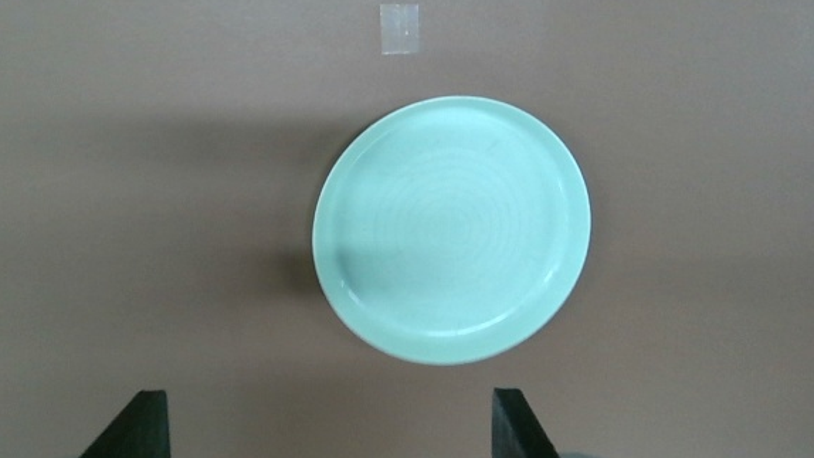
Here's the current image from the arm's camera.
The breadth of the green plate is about 183 mm.
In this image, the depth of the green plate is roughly 371 mm.
